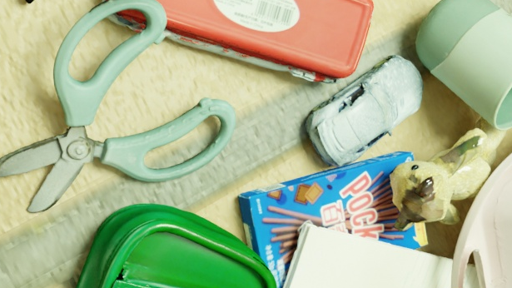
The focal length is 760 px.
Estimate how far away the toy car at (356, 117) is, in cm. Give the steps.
Opposite edges: (314, 148), (420, 74)
True span ≈ 11.0 cm
Span in pixels = sqrt((420 - 314)^2 + (148 - 74)^2) = 129 px
Depth = focal length * true span / span in pixels = 760 * 11.0 / 129 = 64.8 cm
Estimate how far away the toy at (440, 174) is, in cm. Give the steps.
Opposite edges: (392, 197), (506, 132)
True span ≈ 11.3 cm
Span in pixels = sqrt((506 - 392)^2 + (197 - 132)^2) = 131 px
Depth = focal length * true span / span in pixels = 760 * 11.3 / 131 = 65.6 cm
